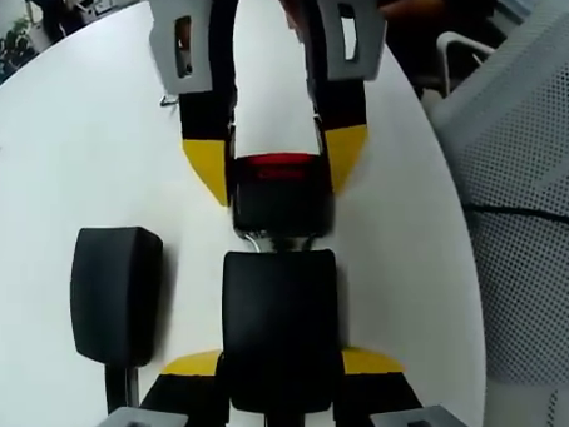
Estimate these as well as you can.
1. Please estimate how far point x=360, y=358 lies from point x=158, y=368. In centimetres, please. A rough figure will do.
Around 11 cm, point to point.
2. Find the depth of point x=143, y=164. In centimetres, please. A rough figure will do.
Its depth is about 17 cm.
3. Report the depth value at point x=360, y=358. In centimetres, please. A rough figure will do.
Maybe 9 cm.
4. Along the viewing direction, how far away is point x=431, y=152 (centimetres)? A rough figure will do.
Somewhere near 17 cm.
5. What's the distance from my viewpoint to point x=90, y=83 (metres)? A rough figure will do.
Close to 0.24 m.
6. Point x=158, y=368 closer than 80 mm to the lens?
nope
